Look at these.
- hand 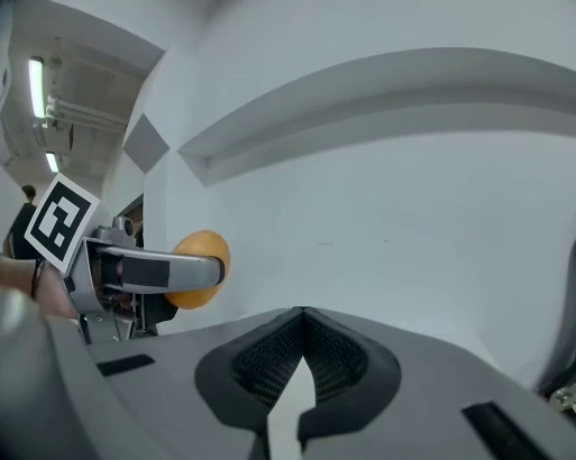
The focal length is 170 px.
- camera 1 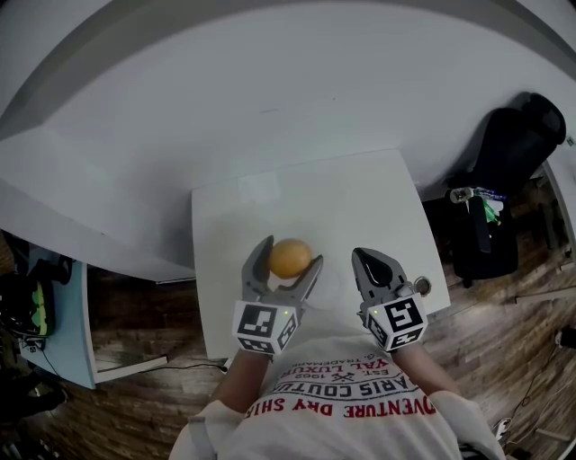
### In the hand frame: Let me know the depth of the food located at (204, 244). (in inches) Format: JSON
{"answer_in": 6}

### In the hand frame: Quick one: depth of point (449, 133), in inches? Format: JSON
{"answer_in": 12}

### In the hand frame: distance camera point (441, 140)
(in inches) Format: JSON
{"answer_in": 12}

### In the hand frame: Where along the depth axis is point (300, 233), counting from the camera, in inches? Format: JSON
{"answer_in": 21}

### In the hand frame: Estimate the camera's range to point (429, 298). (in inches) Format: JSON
{"answer_in": 14}

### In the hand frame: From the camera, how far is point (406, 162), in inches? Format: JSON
{"answer_in": 14}

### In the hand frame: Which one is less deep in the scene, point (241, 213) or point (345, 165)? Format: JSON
{"answer": "point (345, 165)"}

